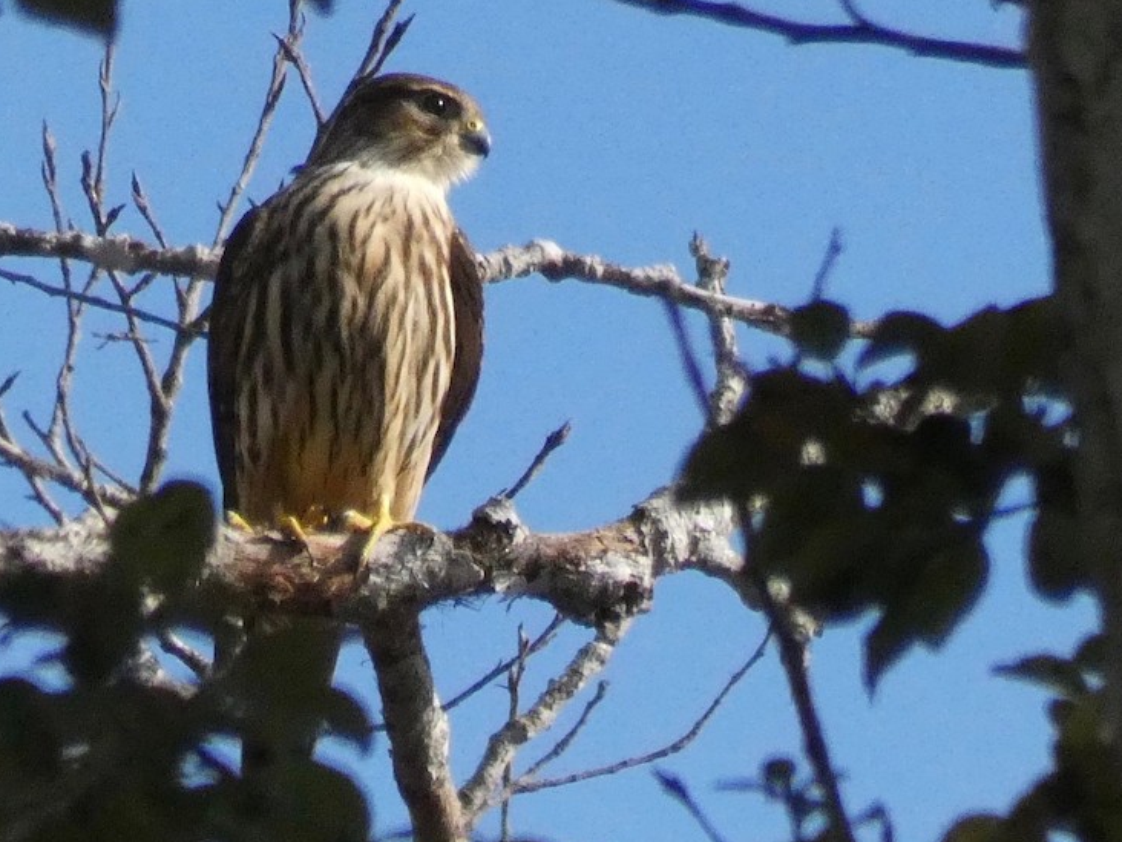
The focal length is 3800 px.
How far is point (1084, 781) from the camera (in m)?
0.808
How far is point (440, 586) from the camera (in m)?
1.306
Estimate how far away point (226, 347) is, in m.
1.597
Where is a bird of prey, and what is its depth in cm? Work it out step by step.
Position in the image: (347, 344)
Edges: (259, 770), (402, 74)
Size in pixels = sqrt((402 - 259)**2 + (770 - 74)**2) = 711 px
Actual size ~ 29.9 cm
Depth = focal length * actual size / size in pixels = 3800 * 29.9 / 711 = 159.8 cm
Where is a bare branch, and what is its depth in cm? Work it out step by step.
Position in the image: (532, 724)
Edges: (462, 809), (621, 623)
Size in pixels = sqrt((621 - 462)**2 + (809 - 623)**2) = 245 px
Actual size ~ 9.0 cm
Depth = focal length * actual size / size in pixels = 3800 * 9.0 / 245 = 139.6 cm
